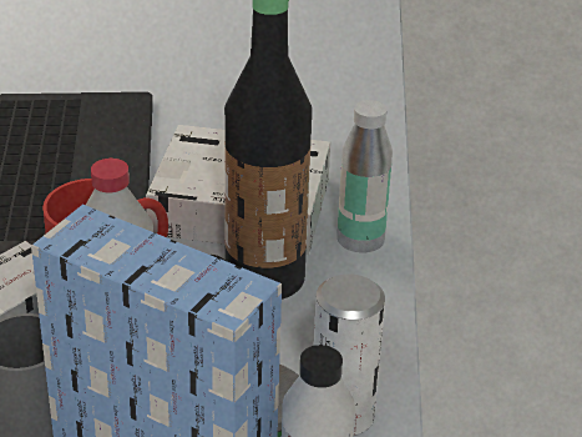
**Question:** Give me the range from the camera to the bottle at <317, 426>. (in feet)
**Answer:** 2.9 feet.

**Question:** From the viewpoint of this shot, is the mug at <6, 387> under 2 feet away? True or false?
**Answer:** False.

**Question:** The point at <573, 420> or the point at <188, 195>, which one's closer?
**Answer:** The point at <188, 195>.

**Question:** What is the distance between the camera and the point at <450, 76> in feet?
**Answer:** 9.6 feet.

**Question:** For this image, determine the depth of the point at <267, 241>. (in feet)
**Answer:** 3.7 feet.

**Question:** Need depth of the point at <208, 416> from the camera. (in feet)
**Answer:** 2.9 feet.

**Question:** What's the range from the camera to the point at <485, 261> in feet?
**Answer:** 7.8 feet.

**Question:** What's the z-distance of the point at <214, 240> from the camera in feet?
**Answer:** 4.0 feet.

